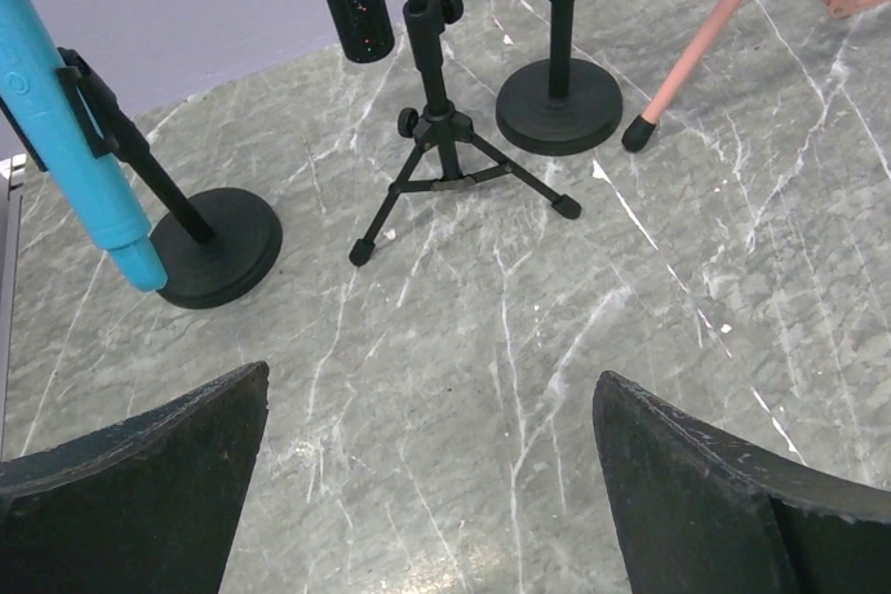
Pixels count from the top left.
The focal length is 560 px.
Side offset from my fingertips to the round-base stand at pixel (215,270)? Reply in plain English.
Should be 7.2 inches to the left.

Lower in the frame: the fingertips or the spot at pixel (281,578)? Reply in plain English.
The spot at pixel (281,578) is lower in the frame.

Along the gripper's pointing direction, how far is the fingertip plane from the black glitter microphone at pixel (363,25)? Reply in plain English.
About 12.4 inches along the axis.

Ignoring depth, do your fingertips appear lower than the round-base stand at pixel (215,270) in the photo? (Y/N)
Y.

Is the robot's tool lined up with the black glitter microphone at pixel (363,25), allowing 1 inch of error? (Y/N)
N

